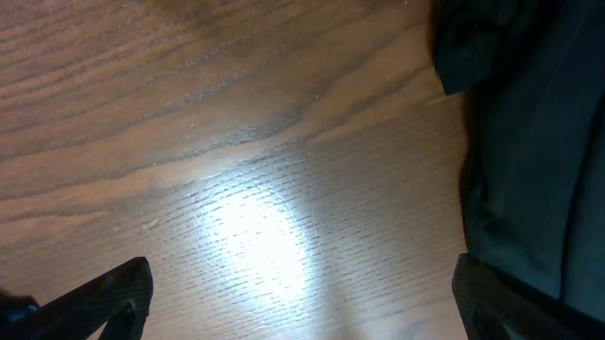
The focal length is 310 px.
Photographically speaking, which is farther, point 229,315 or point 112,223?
point 229,315

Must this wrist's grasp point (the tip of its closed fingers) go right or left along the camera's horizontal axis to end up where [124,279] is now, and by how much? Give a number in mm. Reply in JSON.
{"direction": "left", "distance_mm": 47}

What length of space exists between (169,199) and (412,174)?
0.162 m

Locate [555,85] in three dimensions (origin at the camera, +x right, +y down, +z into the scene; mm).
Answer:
(147, -48, 174)

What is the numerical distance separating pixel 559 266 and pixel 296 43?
25.2 cm

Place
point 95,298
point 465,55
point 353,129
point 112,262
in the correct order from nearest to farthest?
point 95,298 < point 465,55 < point 353,129 < point 112,262

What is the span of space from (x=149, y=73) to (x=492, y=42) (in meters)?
0.185

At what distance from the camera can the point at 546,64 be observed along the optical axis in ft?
0.504

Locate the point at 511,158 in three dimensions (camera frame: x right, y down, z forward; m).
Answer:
(0.126, -0.006, 0.180)

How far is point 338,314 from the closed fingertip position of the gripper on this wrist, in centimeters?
17.6

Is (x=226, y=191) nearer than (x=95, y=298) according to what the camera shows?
No

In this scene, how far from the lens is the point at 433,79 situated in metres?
0.184

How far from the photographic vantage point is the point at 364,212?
0.214 metres

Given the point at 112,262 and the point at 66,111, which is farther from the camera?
the point at 112,262

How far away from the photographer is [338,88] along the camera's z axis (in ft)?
0.597

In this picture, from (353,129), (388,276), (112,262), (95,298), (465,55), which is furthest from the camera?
(388,276)

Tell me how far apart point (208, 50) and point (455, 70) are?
13.7 centimetres

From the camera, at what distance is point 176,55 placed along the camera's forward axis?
16.9cm

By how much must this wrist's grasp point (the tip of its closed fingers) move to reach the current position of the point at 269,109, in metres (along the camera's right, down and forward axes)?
(-0.018, -0.070, 0.089)

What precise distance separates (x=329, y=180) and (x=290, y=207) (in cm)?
3.2

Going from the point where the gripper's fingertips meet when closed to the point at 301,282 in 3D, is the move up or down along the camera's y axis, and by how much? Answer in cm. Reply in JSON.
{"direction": "down", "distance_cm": 5.2}

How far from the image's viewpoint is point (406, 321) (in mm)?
255

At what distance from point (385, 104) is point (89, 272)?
232 mm

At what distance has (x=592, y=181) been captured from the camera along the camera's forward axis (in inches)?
7.89

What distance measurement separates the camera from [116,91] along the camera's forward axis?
17.3 cm

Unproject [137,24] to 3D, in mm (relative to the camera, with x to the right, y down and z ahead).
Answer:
(-86, -77, 162)

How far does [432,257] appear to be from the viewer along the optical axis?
0.233 metres
